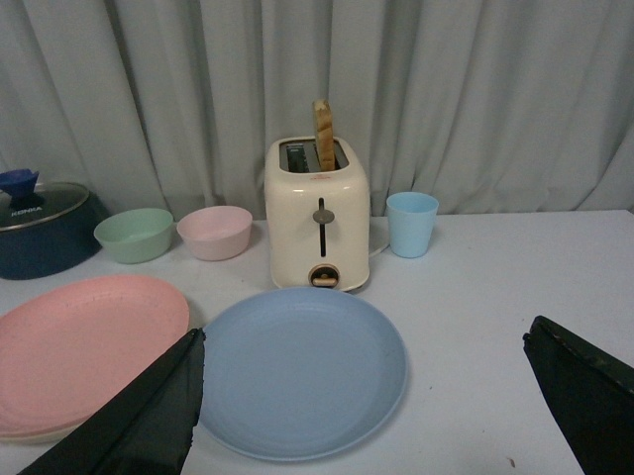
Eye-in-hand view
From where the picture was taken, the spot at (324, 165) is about 52.3cm away.
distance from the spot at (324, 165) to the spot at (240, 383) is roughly 28.8cm
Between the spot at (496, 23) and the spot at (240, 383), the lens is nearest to the spot at (240, 383).
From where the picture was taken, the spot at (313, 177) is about 47.6cm away.
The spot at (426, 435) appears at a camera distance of 35.6cm.
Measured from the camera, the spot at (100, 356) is 44.8cm away.
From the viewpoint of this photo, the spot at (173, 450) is 8.1cm away.
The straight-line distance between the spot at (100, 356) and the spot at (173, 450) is 43.6cm.
